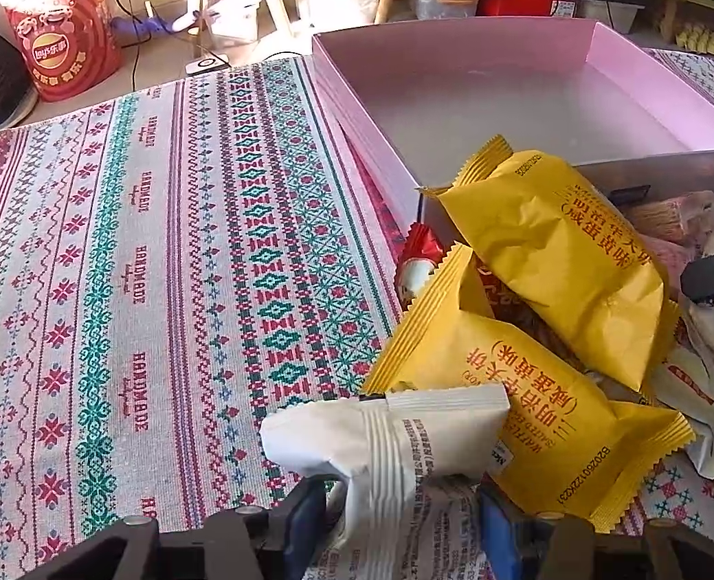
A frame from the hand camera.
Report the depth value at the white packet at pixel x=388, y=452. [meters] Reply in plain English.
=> The white packet at pixel x=388, y=452 has a depth from the camera of 0.125 meters.
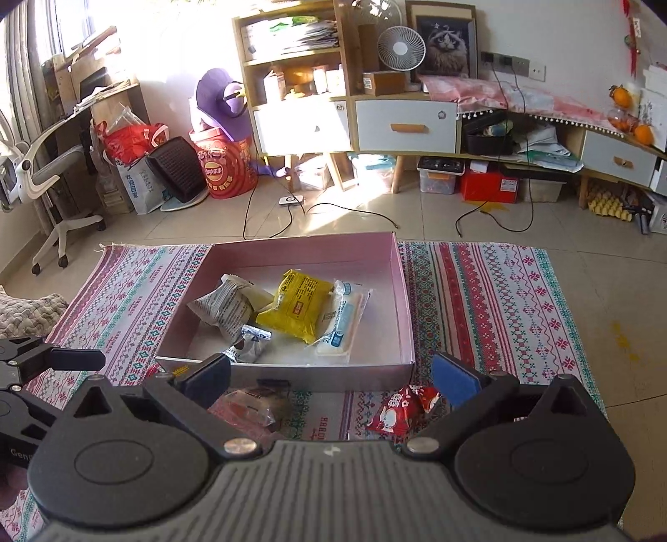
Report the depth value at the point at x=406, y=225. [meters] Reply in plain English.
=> The point at x=406, y=225 has a depth from the camera of 1.052 meters.
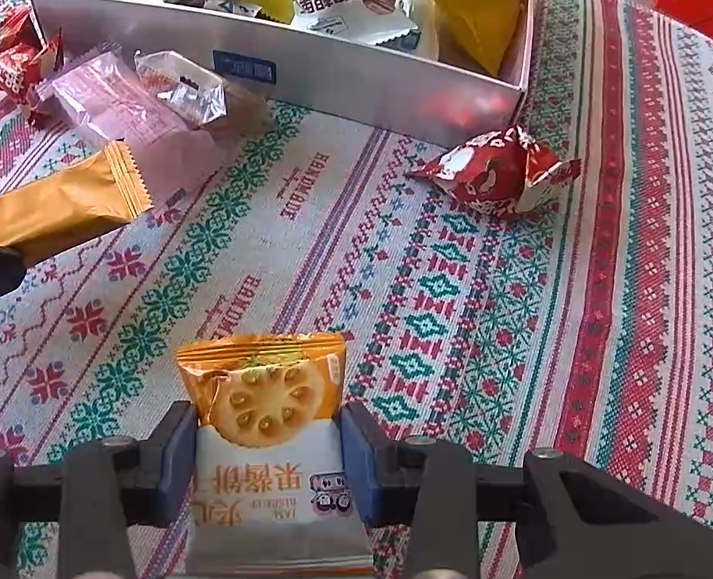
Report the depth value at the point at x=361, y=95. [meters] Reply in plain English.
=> The point at x=361, y=95 has a depth from the camera of 0.254 meters.
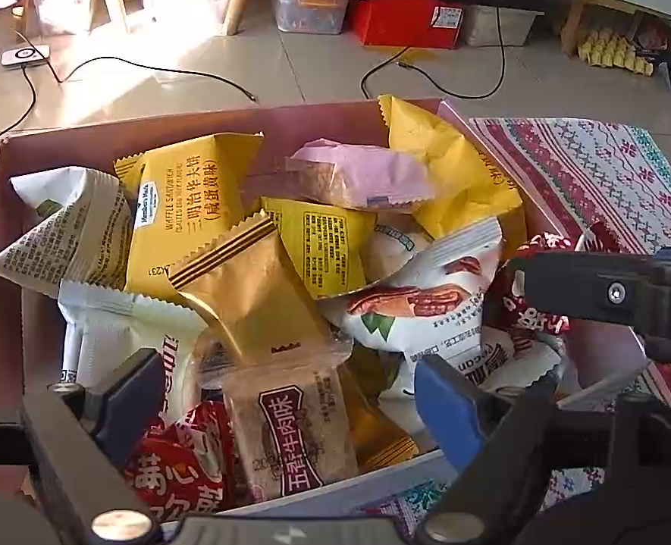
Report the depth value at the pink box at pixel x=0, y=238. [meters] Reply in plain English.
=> The pink box at pixel x=0, y=238 has a depth from the camera of 0.200 meters.
